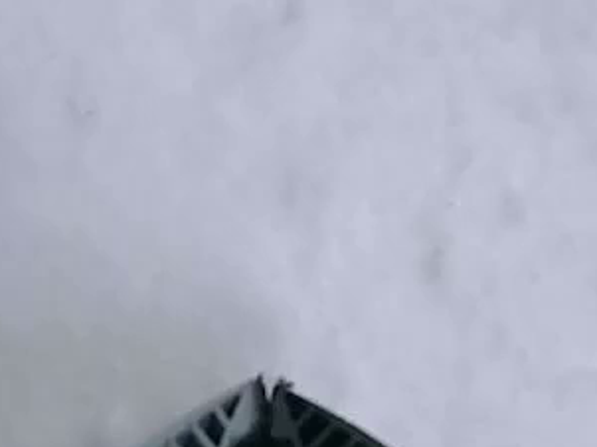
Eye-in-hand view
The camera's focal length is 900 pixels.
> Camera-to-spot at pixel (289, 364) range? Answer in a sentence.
From the lens, the spot at pixel (289, 364) is about 0.153 meters away.
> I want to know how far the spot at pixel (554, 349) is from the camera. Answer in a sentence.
The spot at pixel (554, 349) lies at roughly 0.154 meters from the camera.
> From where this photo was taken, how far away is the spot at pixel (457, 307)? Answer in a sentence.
Along the camera's viewing axis, the spot at pixel (457, 307) is 0.155 meters out.
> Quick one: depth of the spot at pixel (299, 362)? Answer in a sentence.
The spot at pixel (299, 362) is at a depth of 0.153 meters.
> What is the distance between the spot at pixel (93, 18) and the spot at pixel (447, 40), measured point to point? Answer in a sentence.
The distance from the spot at pixel (93, 18) to the spot at pixel (447, 40) is 0.062 meters.
